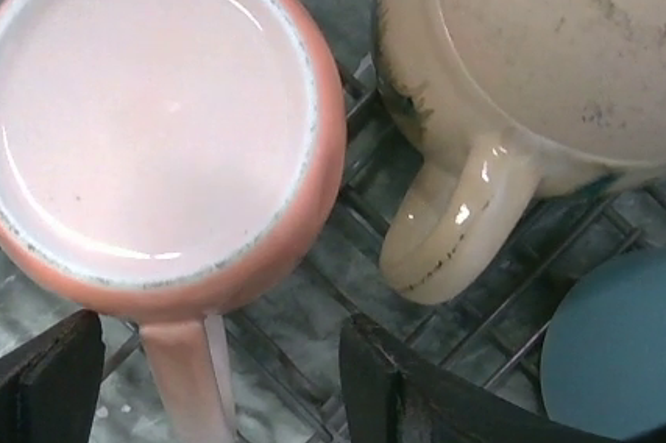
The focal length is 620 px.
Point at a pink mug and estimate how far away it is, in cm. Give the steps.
Location: (155, 124)
Endpoints: (47, 288), (319, 33)
Size in the image = sqrt((319 - 47)^2 + (288 - 33)^2) = 373 px
True size ≈ 7.5 cm
Depth = focal length * true size / size in the image = 620 * 7.5 / 373 = 12.5 cm
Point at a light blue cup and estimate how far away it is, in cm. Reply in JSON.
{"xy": [635, 354], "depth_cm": 16.4}
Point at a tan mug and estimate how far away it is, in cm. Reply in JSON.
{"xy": [552, 17], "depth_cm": 12.3}
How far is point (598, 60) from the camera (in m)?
0.12
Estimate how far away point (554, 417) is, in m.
0.20
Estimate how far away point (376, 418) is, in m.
0.11
